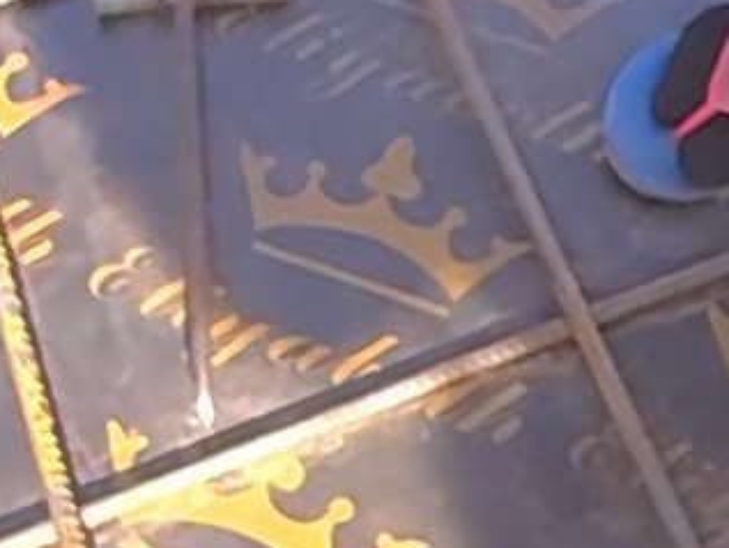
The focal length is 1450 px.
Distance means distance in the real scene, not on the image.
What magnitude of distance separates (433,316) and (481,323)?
0.026 meters

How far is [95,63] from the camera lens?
838mm

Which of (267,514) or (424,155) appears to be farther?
(424,155)

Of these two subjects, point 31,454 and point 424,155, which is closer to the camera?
point 31,454

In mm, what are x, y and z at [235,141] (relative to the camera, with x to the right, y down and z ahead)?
(-73, -75, 818)

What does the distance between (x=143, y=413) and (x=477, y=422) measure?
174 millimetres

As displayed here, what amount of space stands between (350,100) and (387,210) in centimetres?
7.3

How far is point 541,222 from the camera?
79.6cm

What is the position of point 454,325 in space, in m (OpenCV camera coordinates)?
(0.048, 0.028, 0.774)

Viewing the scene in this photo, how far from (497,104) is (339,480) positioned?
23.9 cm

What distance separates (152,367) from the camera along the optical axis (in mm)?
766

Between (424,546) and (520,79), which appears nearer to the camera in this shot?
(424,546)

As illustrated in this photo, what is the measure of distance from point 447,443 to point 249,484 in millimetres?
104

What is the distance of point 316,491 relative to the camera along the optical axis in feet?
2.410

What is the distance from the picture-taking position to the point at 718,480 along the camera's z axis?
2.424 ft

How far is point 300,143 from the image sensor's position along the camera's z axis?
819 millimetres

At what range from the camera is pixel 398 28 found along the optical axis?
0.849 metres

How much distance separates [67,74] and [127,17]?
0.049 metres

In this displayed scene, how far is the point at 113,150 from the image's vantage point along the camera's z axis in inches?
32.14

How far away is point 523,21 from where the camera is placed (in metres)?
0.856

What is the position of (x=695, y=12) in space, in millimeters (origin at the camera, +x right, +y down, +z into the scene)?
(194, -153, 849)
